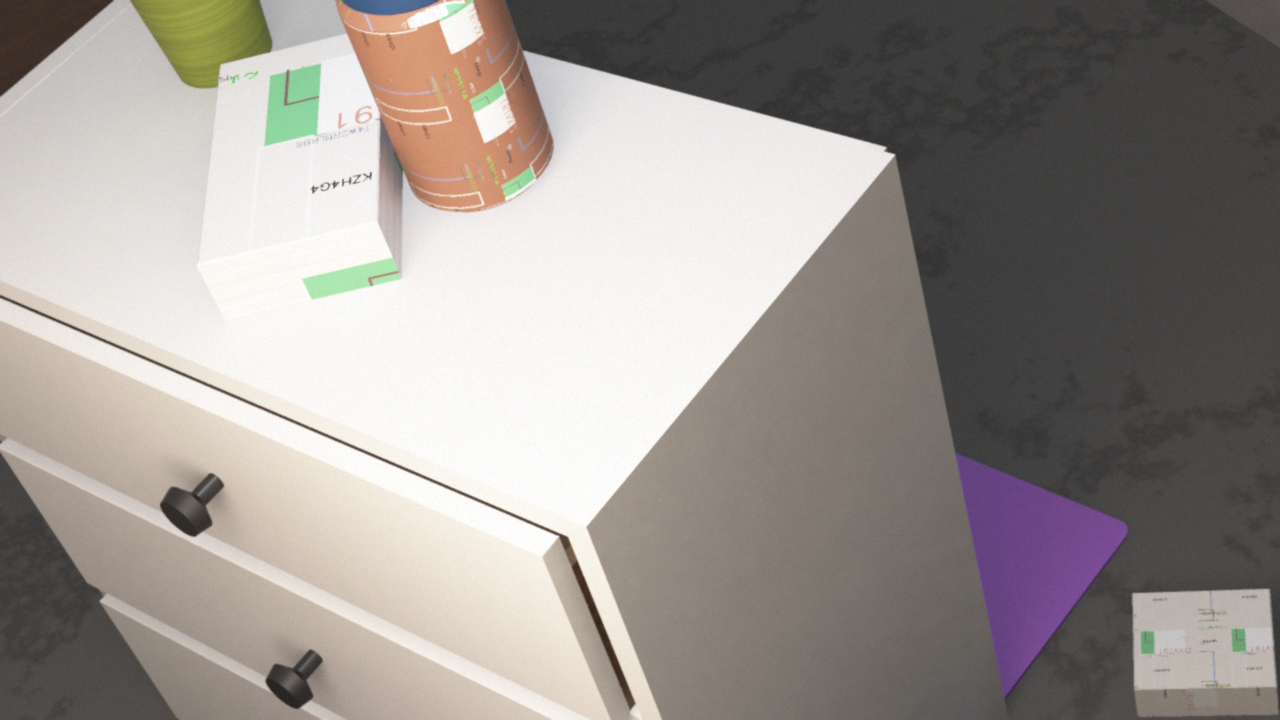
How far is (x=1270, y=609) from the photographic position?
4.174 feet

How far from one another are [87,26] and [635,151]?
0.385 metres

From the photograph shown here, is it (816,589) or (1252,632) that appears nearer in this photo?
(816,589)

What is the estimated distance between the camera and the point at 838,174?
98.7 centimetres

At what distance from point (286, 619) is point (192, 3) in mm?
329

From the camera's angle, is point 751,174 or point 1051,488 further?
point 1051,488

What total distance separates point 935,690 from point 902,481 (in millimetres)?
167

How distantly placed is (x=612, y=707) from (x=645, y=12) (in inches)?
41.12

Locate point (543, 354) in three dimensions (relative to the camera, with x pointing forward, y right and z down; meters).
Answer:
(0.949, -0.043, -0.002)

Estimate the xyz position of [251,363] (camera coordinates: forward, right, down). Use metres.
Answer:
(0.992, -0.180, 0.002)

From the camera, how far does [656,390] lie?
0.917m

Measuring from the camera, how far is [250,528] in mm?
1081

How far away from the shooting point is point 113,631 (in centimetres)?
152.5

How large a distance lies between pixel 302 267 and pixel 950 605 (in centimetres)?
41.6

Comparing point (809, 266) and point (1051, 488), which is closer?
point (809, 266)

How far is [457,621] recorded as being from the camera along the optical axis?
99.8 cm

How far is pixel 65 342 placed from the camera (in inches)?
41.78

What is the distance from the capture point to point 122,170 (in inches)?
44.32

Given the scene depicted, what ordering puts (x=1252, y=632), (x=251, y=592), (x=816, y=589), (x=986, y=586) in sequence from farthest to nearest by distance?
(x=986, y=586) > (x=1252, y=632) > (x=251, y=592) > (x=816, y=589)

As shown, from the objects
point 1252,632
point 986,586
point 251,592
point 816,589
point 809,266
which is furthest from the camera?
point 986,586

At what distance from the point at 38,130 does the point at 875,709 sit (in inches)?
21.74

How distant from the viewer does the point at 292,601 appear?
112.1 centimetres

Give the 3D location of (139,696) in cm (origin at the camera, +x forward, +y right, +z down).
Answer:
(147.6, -34.5, 23.2)
